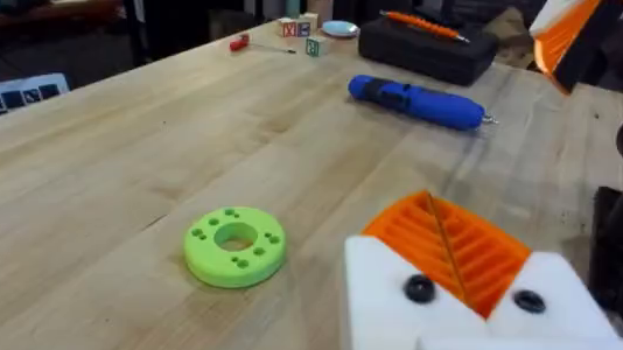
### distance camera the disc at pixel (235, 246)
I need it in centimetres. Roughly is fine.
Roughly 39 cm.

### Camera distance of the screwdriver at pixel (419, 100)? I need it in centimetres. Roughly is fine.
The camera is 62 cm from the screwdriver at pixel (419, 100).

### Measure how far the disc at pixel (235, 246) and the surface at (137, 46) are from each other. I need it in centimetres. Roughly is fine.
273 cm

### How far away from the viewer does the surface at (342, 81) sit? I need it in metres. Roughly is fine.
Somewhere near 0.74 m.

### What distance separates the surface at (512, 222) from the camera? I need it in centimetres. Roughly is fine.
45 cm.

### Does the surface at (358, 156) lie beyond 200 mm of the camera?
Yes

